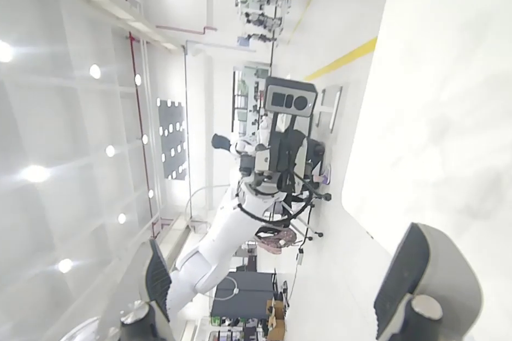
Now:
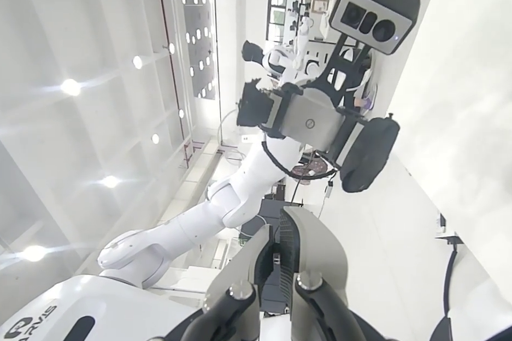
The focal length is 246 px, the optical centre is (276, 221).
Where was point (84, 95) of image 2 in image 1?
[50, 181]
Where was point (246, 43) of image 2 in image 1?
[215, 135]
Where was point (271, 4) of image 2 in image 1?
[235, 107]
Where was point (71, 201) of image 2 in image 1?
[12, 292]
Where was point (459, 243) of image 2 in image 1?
hidden
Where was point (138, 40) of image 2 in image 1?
[113, 133]
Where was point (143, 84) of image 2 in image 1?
[114, 169]
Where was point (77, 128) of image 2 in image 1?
[36, 212]
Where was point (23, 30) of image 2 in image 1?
out of view
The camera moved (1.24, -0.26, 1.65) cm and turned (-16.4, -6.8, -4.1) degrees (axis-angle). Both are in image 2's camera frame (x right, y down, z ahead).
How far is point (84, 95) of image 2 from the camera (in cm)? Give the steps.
Match in image 1: (50, 181)
Lens distortion: small
With the camera's turn undone = (50, 181) rotated by (16.4, 6.8, 4.1) degrees = (86, 95)
Parallax in x = 86 - 84 = 2 px, too small to triangulate
Estimated depth ≈ 452.0 cm
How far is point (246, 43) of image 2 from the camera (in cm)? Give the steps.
Match in image 1: (215, 135)
Lens distortion: small
With the camera's turn undone = (215, 135) rotated by (16.4, 6.8, 4.1) degrees = (248, 44)
Parallax in x = 248 - 246 = 2 px, too small to triangulate
Estimated depth ≈ 255.7 cm
